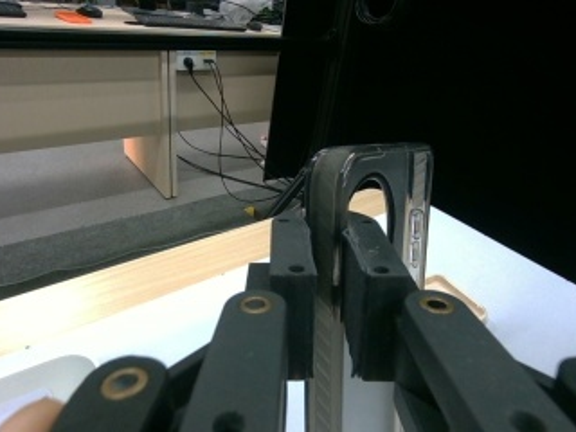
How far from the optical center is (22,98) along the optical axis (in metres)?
1.32

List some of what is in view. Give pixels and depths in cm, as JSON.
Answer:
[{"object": "case", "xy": [326, 215], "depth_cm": 10.2}]

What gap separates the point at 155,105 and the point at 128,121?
12.6 centimetres

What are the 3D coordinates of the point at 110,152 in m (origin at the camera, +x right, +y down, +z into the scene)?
(-1.001, -0.361, 2.204)

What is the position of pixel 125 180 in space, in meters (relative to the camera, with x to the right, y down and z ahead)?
(-0.815, -0.176, 1.955)

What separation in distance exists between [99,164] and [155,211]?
0.57 m

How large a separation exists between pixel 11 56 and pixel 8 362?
1.29 metres

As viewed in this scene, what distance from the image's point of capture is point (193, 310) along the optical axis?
1.343 ft

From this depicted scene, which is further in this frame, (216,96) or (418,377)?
(216,96)

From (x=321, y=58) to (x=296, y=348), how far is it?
1464mm

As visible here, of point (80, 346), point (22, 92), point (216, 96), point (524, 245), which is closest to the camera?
point (80, 346)

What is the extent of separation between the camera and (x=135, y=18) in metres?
1.51

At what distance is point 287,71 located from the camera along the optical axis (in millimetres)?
1445

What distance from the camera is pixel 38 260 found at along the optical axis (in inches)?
55.23

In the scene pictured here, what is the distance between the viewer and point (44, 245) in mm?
1473

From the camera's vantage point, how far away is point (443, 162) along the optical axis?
1.20m

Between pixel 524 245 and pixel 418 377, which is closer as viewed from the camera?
pixel 418 377

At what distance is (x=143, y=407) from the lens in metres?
0.05
